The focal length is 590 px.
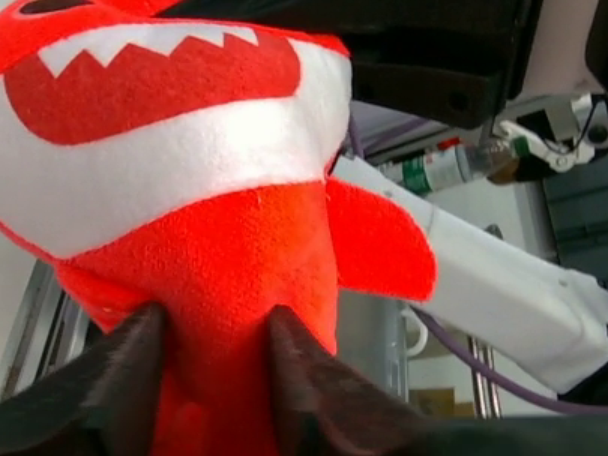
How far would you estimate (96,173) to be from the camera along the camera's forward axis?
0.130 m

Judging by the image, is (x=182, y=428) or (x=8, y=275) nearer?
(x=182, y=428)

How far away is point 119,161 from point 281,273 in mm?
45

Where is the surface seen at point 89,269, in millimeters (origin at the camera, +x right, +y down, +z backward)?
(-50, 10, -132)

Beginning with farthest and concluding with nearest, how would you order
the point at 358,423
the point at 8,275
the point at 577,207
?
1. the point at 577,207
2. the point at 8,275
3. the point at 358,423

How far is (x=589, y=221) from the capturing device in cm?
252.7

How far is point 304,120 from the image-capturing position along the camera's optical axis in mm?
151

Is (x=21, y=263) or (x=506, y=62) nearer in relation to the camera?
(x=506, y=62)

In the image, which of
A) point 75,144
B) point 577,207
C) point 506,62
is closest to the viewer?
point 75,144

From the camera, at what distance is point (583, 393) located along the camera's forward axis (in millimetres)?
364

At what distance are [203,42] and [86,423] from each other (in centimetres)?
10.1

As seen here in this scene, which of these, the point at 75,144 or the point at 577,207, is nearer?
the point at 75,144

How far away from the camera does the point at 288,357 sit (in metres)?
0.103

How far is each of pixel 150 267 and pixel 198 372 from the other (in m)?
0.026

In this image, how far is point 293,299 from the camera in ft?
0.440

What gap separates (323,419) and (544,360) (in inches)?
12.91

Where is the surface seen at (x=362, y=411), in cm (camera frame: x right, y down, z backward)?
(0.8, 2.5, -7.9)

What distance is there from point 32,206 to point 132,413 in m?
0.066

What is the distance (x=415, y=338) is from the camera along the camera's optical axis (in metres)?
1.000

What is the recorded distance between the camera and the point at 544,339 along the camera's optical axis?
362 millimetres

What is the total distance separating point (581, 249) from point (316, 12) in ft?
8.511

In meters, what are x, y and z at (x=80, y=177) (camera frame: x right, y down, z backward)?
(-0.051, -0.012, -0.130)

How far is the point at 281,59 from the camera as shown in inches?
6.02
